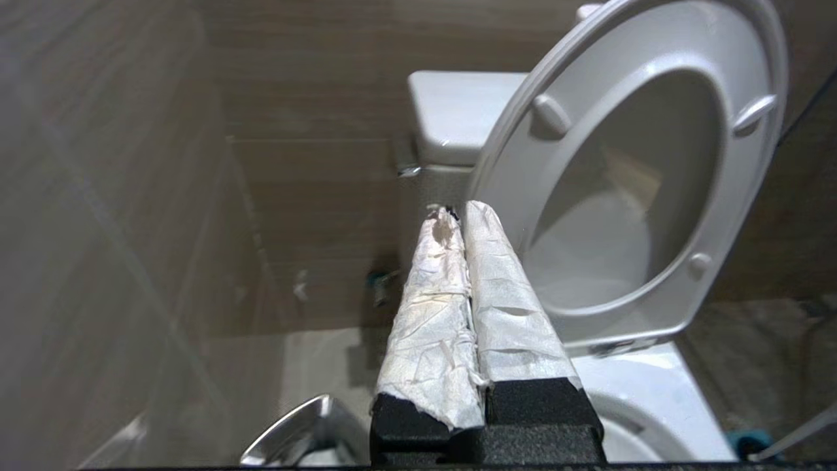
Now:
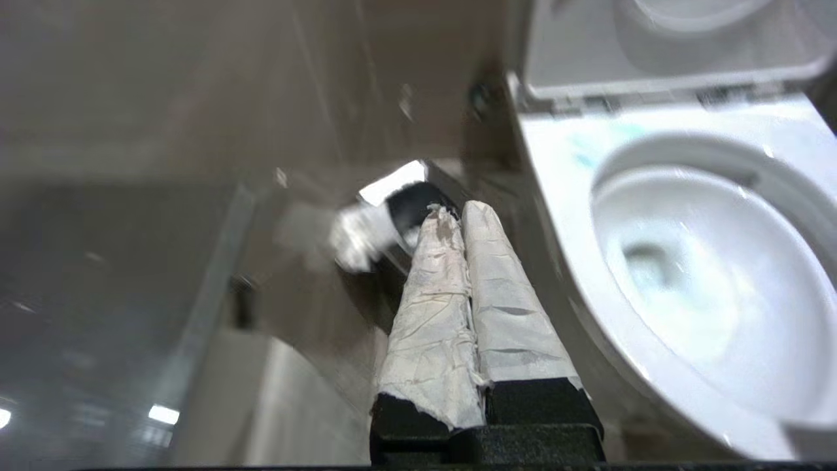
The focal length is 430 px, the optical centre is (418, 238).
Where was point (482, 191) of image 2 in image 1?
hidden
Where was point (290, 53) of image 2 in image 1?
[164, 374]
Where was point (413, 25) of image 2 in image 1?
[310, 224]
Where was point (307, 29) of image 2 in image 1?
[188, 317]
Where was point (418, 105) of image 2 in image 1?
[315, 288]
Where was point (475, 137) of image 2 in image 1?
[375, 311]
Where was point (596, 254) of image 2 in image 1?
out of view
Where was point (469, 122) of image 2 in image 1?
[369, 300]
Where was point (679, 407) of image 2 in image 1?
out of view
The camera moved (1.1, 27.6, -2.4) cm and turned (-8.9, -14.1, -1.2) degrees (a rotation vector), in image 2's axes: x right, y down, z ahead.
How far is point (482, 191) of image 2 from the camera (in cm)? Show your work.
In image 1: hidden, so can't triangulate
Estimated depth: about 110.1 cm
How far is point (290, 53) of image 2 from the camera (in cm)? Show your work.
In image 1: (164, 374)
Lens distortion: small
With the camera's turn undone = (164, 374) rotated by (8.9, 14.1, 1.2) degrees = (295, 290)
Parallax in y = 290 - 53 = 237 px
Pixels from centre = 290 - 238 = 52 px
Depth = (focal length * move down - pixels from centre * move ahead) / parallax = (430 * 27.6 - 52 * (-2.4)) / 237 = (11868 - (-124.8)) / 237 = 11992.8 / 237 = 50.6 cm
